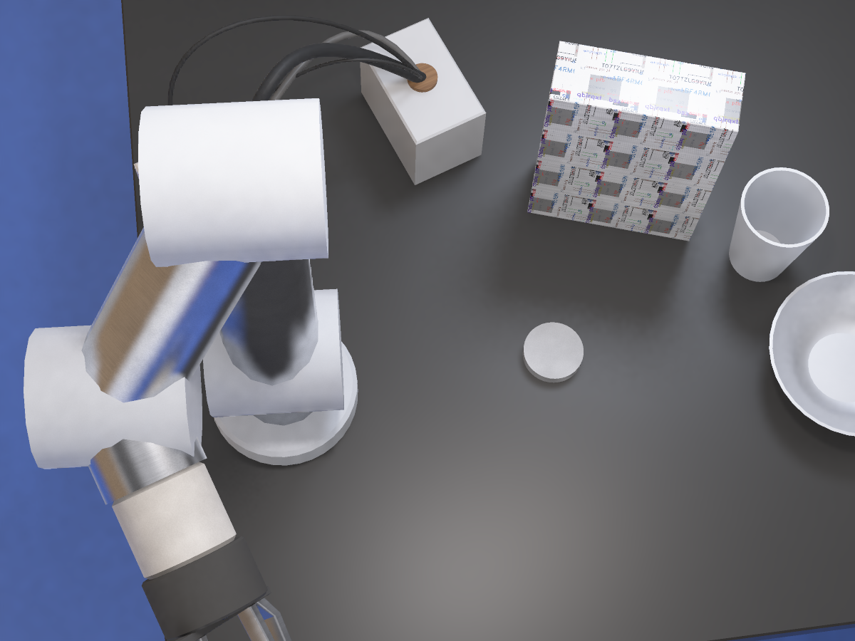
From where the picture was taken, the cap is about 1.4 m away.
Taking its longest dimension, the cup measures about 0.1 m.
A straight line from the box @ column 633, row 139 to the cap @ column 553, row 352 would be 0.2 m long.
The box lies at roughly 1.3 m from the camera.
